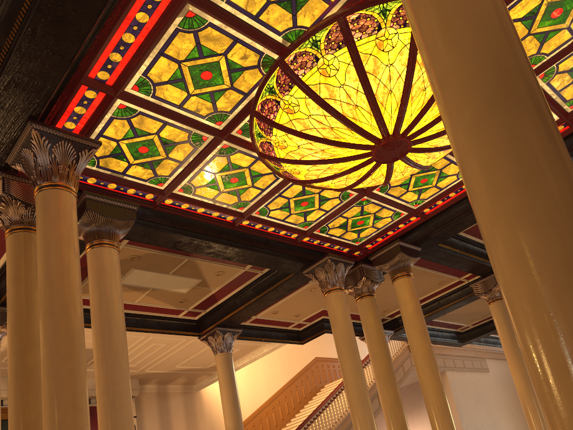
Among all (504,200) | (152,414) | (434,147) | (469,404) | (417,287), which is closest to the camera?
(504,200)

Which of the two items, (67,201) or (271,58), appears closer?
(67,201)

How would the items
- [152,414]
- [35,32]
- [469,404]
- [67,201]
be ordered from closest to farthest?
[35,32] → [67,201] → [152,414] → [469,404]

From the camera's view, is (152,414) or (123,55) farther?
(152,414)

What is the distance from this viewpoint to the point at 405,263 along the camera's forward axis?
29.3ft

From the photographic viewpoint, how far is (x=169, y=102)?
19.1ft

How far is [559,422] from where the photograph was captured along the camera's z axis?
1.45 meters

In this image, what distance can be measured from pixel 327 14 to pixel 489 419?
59.2ft

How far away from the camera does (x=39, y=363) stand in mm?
5085

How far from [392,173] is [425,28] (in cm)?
460

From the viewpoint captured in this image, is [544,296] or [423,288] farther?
[423,288]

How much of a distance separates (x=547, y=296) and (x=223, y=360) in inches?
378

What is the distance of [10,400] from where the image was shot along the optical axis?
4.87 meters

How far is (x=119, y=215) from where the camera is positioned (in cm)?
646

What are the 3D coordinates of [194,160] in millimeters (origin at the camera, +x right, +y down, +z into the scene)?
(-1078, -612, 6639)

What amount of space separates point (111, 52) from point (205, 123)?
126 cm

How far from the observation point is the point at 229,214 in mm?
7714

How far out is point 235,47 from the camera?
5407 millimetres

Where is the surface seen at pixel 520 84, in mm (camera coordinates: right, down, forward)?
(784, -434, 1899)

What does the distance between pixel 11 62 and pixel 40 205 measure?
1183mm

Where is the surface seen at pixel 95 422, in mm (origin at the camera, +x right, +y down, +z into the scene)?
(-4739, 5148, 13153)

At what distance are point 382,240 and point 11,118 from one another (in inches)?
238

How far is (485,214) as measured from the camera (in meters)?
1.81
